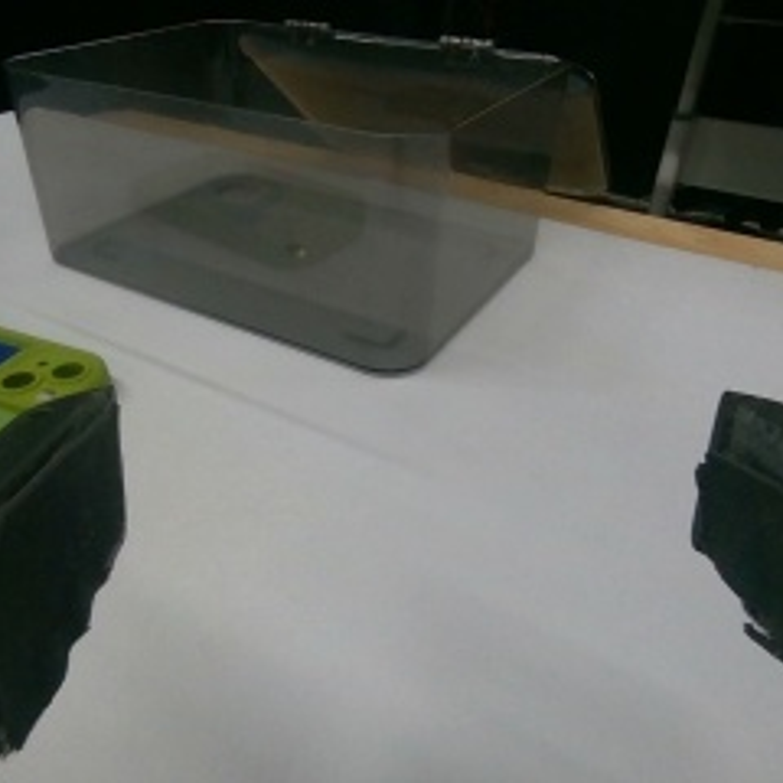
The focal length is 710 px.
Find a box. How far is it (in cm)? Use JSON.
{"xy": [269, 161], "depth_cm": 26.7}
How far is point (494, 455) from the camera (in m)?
0.255
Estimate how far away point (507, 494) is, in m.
0.238
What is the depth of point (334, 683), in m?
0.182
